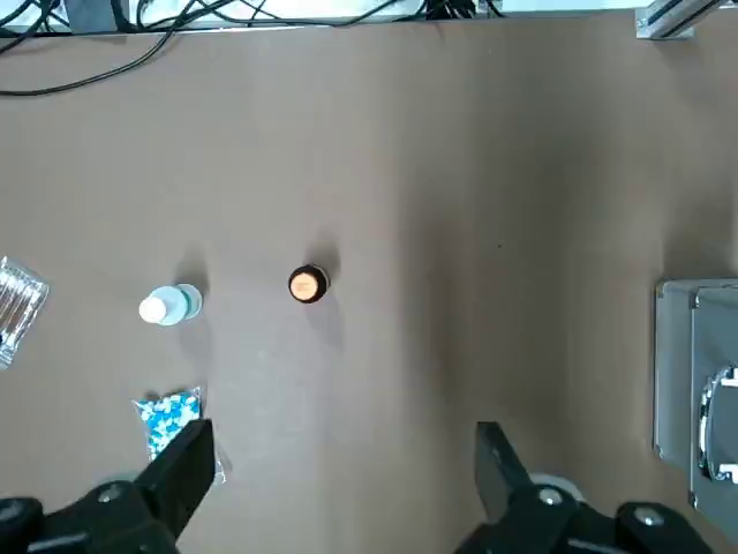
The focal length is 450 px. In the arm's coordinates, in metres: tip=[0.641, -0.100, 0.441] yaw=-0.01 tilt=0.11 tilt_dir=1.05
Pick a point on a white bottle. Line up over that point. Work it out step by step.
White bottle: at (170, 305)
Going straight down, the gripper lands at: (352, 311)
Error right in the image: about -0.208 m
Error up in the image: about 0.016 m
Image right, in the arm's axes = (cos(yaw), sin(yaw)) = (cos(-0.01), sin(-0.01)) = (1.000, -0.010)
Image up, in the arm's axes = (-sin(yaw), cos(yaw)) = (0.010, 1.000)
Move = error right * image right + error up * image up = -0.208 * (1.000, -0.010) + 0.016 * (0.010, 1.000) = (-0.208, 0.018) m
New position = tip + move = (0.641, -0.100) + (-0.208, 0.018) = (0.433, -0.082) m
Distance to move = sqrt((-0.208)^2 + 0.018^2) = 0.209 m
Lined up already (within 0.02 m)? 0.209 >= 0.02, so no
